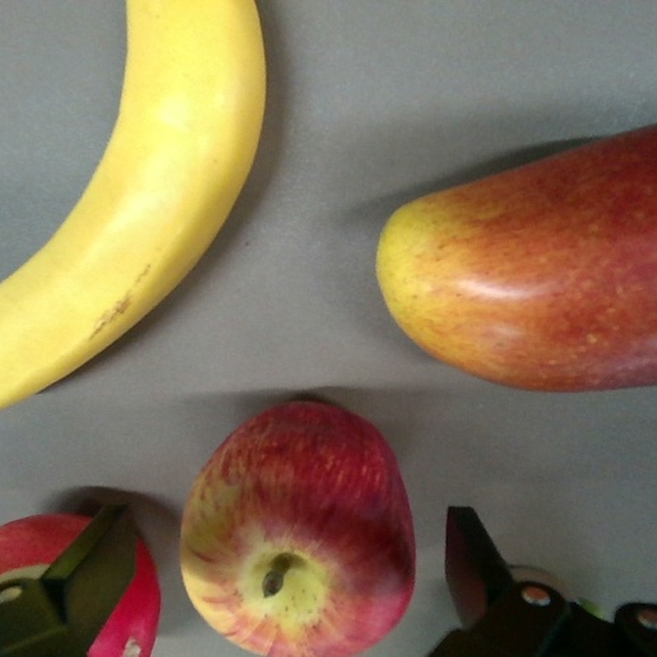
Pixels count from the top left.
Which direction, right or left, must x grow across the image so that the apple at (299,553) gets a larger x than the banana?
right
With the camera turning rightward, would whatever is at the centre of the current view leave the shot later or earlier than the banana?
later
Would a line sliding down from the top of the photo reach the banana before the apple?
yes
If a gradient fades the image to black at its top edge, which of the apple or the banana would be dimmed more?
the banana
